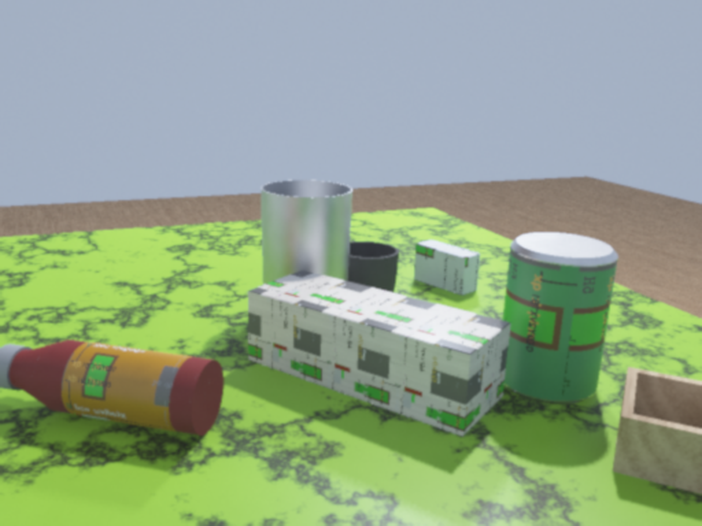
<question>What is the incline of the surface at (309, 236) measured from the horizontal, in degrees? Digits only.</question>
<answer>89</answer>
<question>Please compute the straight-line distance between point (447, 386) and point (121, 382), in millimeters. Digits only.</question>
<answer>205</answer>
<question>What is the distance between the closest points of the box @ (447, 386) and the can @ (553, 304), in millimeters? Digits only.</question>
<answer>9</answer>
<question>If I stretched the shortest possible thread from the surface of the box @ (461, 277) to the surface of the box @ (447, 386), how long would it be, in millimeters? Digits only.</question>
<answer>182</answer>
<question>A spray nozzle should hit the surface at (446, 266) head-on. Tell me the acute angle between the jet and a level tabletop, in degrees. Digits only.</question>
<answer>0</answer>
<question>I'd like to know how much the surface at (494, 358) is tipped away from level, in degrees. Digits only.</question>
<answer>90</answer>
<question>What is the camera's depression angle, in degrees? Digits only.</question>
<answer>17</answer>
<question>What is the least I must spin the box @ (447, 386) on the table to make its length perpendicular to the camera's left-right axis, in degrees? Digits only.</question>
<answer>56</answer>
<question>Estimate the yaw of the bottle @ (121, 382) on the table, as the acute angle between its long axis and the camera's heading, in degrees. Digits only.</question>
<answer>77</answer>
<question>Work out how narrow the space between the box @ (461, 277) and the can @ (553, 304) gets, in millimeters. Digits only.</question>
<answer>158</answer>
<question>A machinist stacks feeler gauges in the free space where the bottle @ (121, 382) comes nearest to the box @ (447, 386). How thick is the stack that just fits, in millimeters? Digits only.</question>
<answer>70</answer>
